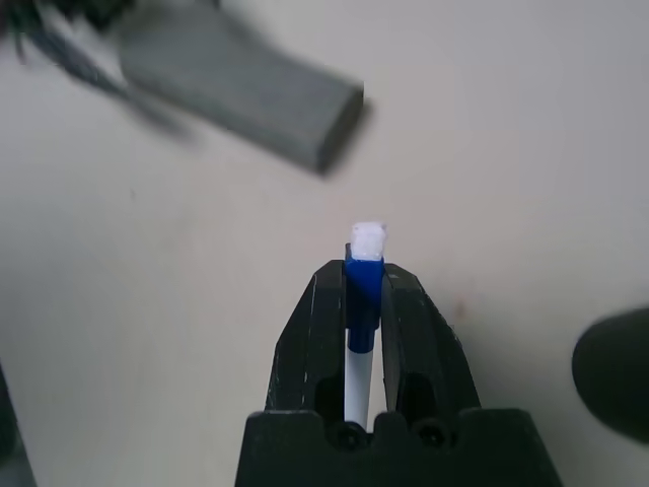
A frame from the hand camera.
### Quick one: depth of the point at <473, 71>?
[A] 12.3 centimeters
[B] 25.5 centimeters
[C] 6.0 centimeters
B

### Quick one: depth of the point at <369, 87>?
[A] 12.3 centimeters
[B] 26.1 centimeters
B

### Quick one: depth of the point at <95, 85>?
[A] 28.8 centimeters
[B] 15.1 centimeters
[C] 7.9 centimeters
A

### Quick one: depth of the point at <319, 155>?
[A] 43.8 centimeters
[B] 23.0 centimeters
B

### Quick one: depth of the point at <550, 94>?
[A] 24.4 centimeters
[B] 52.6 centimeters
A

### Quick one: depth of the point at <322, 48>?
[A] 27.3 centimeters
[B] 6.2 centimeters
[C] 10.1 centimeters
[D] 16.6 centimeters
A

